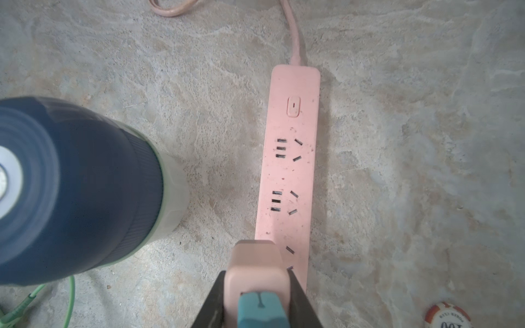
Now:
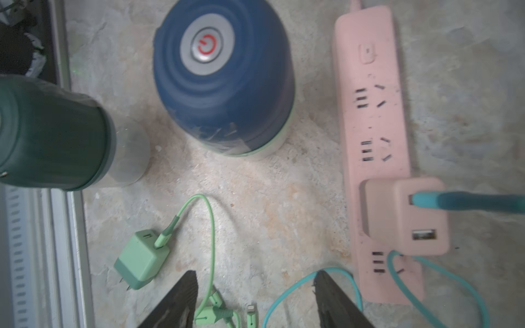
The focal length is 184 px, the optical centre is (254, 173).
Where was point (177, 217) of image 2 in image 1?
[33, 295]
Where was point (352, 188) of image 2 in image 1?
hidden
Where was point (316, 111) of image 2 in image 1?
[217, 198]
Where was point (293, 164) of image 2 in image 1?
[184, 250]
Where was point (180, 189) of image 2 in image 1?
hidden
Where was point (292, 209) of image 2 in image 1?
[174, 302]
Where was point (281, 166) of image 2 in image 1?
[171, 251]
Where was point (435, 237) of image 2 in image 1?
out of view
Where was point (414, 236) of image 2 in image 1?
out of view
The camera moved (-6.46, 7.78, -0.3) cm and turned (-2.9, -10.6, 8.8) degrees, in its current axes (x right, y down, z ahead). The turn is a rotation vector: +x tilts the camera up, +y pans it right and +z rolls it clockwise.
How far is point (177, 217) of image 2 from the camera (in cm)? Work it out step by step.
Same point in image 1: (33, 295)
Lens distortion: small, but non-square pixels can throw off triangulation
Depth ≈ 21.1 cm
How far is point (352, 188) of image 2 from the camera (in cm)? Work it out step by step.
Same point in image 1: hidden, so can't triangulate
Depth ≈ 15.5 cm
